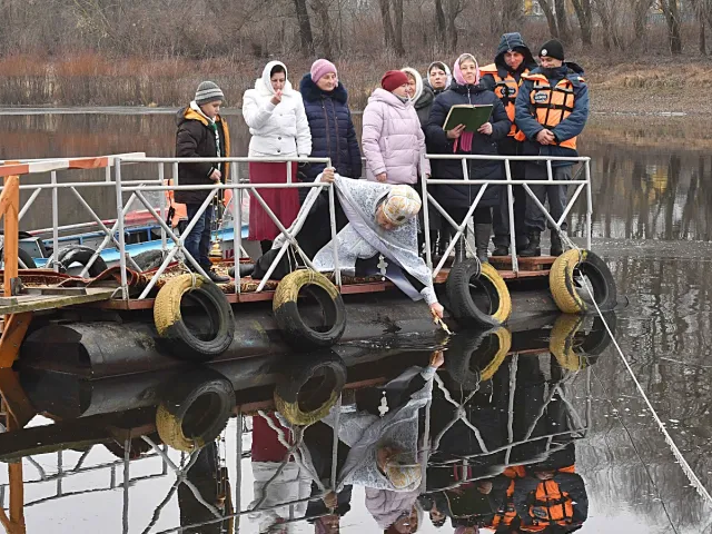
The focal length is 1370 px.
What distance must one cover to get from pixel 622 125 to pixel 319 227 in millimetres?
31554

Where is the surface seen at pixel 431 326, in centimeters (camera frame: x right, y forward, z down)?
(57, 1042, 45)

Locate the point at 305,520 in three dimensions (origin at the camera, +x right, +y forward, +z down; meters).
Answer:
(-0.22, 6.01, 1.11)

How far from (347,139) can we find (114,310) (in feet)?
7.82

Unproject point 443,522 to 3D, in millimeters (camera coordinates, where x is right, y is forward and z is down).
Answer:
(382, 6005, 1116)

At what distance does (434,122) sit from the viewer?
11120mm

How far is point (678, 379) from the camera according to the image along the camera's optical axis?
8772 millimetres

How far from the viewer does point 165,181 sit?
35.8 feet

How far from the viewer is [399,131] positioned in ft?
34.6

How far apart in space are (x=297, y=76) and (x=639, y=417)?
147 ft

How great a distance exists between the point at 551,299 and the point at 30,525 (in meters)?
6.38

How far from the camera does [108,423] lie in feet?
25.1

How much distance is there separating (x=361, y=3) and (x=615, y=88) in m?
21.2

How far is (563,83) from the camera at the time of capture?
455 inches

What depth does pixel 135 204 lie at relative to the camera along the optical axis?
48.6 ft

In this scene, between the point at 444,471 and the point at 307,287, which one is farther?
the point at 307,287

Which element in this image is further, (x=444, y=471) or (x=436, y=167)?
(x=436, y=167)

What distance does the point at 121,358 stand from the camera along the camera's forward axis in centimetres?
872

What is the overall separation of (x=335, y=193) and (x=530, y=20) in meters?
50.9

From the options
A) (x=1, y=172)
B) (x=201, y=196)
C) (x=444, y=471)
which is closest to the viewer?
(x=444, y=471)

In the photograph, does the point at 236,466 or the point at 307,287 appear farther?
the point at 307,287

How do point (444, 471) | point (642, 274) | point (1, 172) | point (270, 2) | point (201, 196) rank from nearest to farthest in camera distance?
point (444, 471), point (1, 172), point (201, 196), point (642, 274), point (270, 2)

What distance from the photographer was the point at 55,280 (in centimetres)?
949
